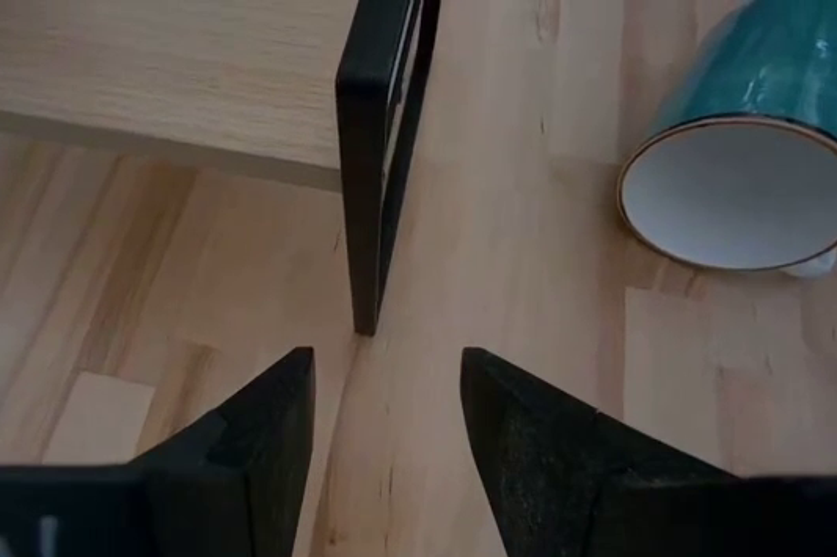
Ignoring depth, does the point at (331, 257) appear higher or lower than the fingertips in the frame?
The point at (331, 257) is higher in the frame.
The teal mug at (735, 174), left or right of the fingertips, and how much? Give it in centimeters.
My estimate is 16.6cm to the right.
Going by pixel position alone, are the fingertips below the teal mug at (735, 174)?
Yes.
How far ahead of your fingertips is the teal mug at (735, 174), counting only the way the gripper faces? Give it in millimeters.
140mm ahead.
